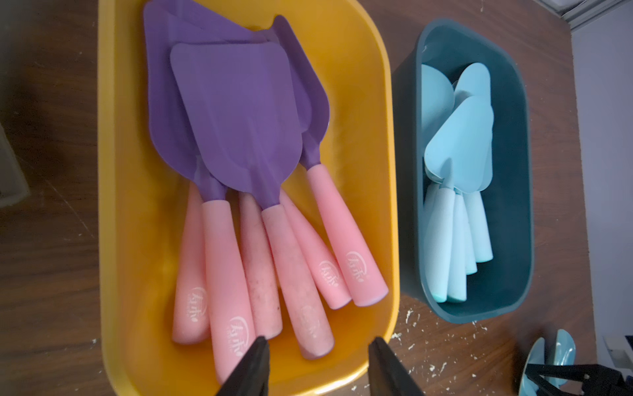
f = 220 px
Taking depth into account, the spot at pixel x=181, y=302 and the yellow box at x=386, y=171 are six inches apart.
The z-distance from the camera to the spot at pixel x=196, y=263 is five inches.
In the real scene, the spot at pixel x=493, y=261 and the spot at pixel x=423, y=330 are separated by four inches, point to point.
